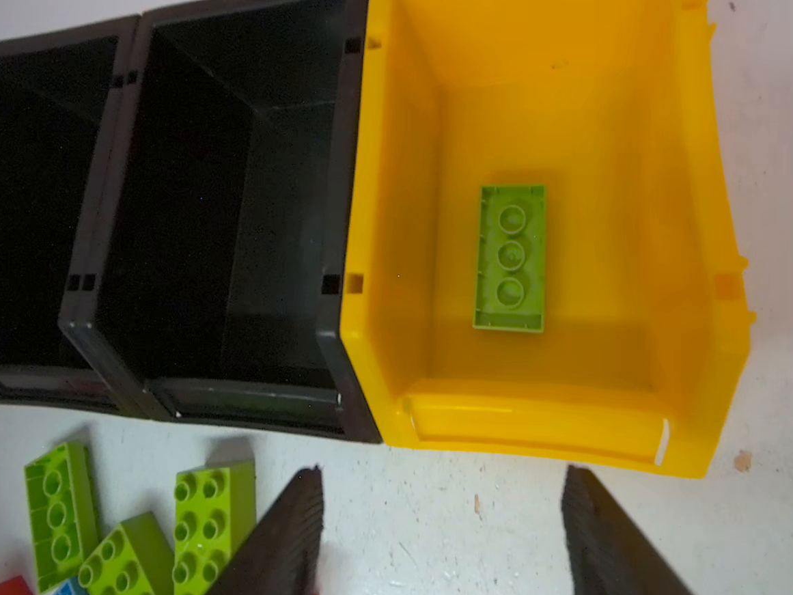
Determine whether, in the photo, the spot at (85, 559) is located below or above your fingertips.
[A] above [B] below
[B]
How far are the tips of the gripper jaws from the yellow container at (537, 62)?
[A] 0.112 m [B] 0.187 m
[B]
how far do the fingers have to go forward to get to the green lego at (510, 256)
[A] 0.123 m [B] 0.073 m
[A]
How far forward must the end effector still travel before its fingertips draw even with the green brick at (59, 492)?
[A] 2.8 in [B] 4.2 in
[B]
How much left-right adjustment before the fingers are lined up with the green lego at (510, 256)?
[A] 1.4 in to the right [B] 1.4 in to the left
[A]
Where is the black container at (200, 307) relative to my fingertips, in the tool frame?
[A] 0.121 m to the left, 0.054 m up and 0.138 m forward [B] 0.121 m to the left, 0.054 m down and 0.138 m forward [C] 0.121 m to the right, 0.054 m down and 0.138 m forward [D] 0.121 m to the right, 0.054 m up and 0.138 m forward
[B]
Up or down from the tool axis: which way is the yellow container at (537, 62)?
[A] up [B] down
[A]
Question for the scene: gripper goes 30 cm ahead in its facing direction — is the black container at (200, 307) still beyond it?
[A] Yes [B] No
[B]
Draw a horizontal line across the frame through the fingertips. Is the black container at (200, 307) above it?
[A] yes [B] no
[A]
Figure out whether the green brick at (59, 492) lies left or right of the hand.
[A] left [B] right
[A]
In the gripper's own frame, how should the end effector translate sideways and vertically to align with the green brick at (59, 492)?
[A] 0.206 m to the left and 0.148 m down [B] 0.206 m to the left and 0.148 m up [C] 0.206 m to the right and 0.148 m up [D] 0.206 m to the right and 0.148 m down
[A]
